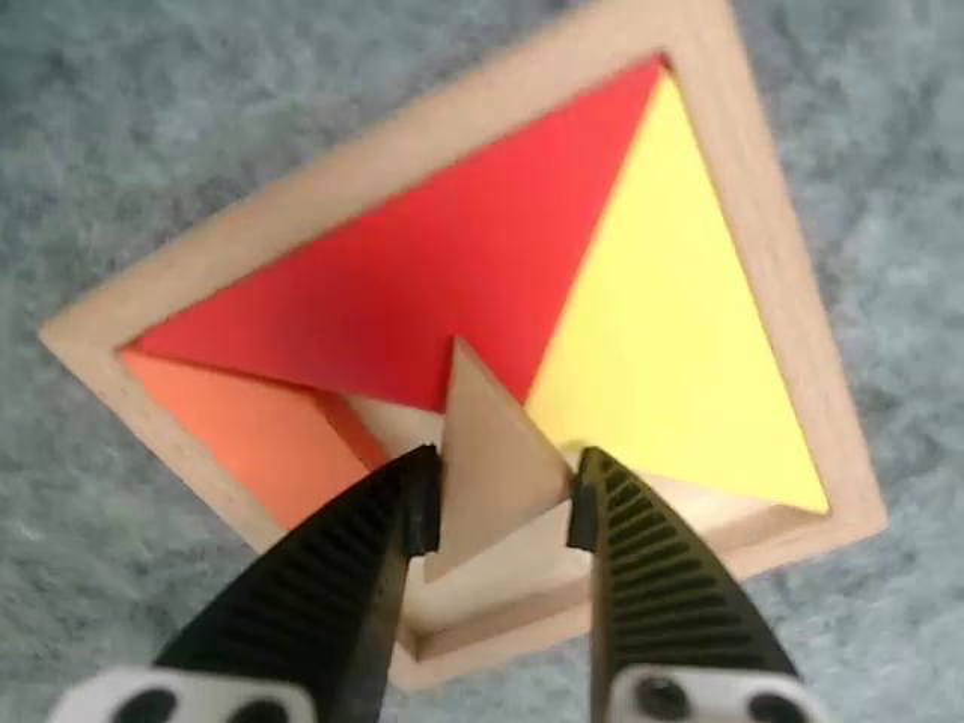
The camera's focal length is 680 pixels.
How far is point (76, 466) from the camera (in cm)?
14.8
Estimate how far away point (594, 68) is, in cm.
10.8
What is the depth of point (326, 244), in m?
0.122
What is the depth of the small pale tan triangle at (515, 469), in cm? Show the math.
True size ~ 2.4 cm
Edge pixels: (443, 460), (570, 476)
Size in the image = sqrt((570 - 443)**2 + (476 - 460)**2) = 128 px
Depth = focal length * true size / size in the image = 680 * 2.4 / 128 = 12.8 cm
